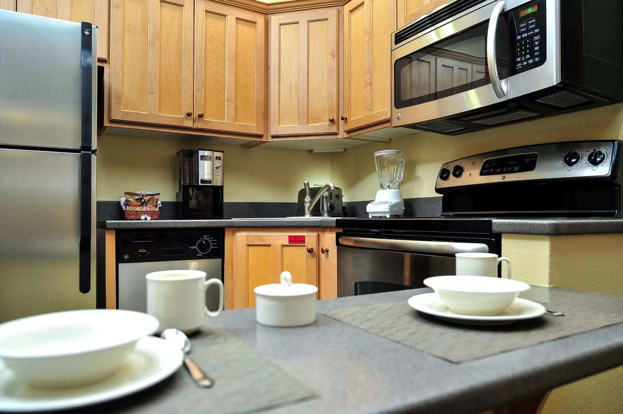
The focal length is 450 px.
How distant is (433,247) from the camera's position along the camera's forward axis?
5.65 ft

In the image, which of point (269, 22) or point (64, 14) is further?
point (269, 22)

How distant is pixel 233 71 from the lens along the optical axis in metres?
2.76

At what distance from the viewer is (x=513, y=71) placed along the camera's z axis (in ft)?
5.50

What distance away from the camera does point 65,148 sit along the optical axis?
188 centimetres

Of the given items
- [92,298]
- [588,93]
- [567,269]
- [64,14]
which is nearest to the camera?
[567,269]

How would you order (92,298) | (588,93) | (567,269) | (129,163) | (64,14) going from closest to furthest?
(567,269) < (588,93) < (92,298) < (64,14) < (129,163)

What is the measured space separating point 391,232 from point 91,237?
4.26ft

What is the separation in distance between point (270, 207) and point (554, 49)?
2.11m

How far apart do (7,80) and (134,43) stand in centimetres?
83

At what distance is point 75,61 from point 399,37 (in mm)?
1528

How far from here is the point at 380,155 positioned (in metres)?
2.66

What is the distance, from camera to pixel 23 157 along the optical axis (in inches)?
71.1

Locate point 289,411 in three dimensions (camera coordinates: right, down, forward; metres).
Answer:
(-0.02, 0.16, 0.34)

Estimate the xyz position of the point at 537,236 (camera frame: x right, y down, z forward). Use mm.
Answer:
(669, 88, 1325)

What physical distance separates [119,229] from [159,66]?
0.97m

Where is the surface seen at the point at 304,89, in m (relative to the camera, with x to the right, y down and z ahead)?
(-0.05, -0.75, 2.84)

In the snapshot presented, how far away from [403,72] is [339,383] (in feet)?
6.91

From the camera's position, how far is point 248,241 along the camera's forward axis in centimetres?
247

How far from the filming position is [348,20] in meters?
2.73

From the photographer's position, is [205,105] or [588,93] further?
[205,105]

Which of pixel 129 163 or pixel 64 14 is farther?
pixel 129 163

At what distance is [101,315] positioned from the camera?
502mm
